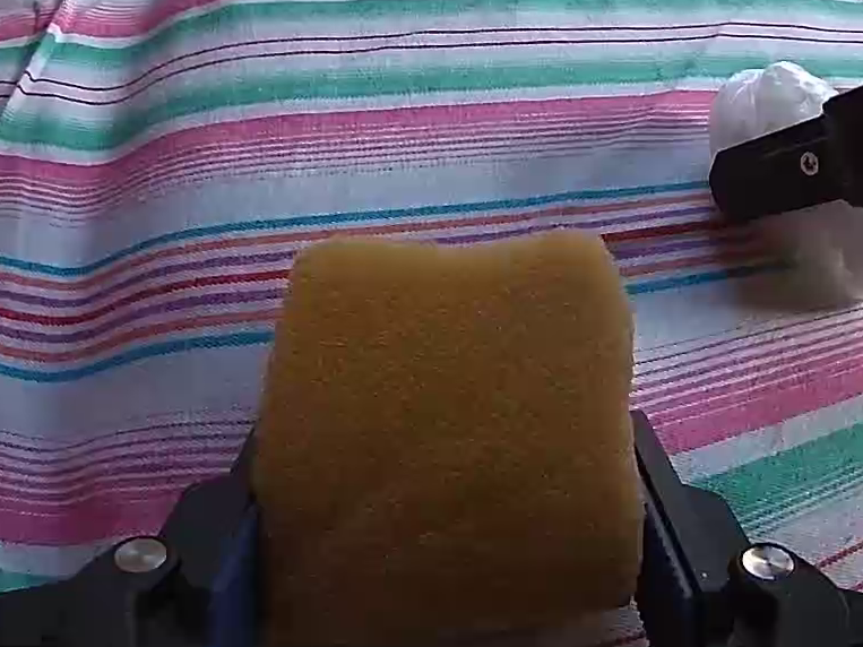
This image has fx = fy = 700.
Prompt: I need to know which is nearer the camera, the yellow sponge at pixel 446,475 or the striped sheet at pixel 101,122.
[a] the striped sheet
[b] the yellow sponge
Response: [b]

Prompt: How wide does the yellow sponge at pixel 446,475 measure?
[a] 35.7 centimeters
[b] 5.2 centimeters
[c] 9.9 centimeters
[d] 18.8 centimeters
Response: [b]

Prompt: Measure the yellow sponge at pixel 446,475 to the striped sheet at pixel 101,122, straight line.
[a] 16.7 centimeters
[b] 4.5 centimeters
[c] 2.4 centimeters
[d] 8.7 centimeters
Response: [a]

